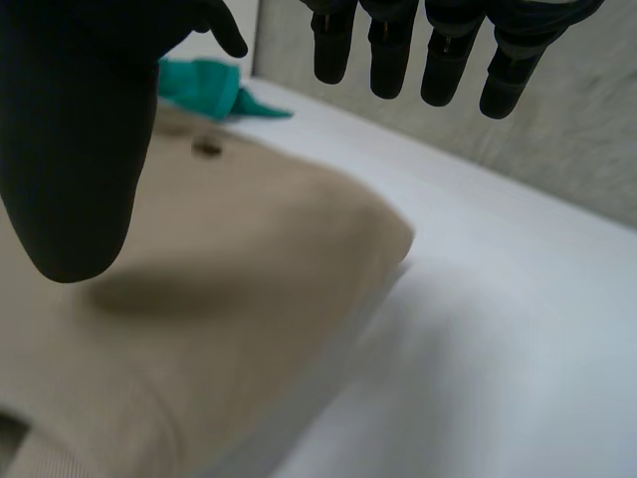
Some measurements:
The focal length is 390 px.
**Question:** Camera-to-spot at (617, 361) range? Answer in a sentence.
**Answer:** The spot at (617, 361) sits 25.9 cm from the camera.

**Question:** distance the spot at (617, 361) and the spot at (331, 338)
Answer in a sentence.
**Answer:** The spot at (331, 338) lies at a distance from the spot at (617, 361) of about 19.8 cm.

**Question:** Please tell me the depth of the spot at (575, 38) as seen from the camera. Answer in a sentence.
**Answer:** The range from the camera to the spot at (575, 38) is 49.1 cm.

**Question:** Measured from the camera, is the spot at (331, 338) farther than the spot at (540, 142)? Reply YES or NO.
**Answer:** NO

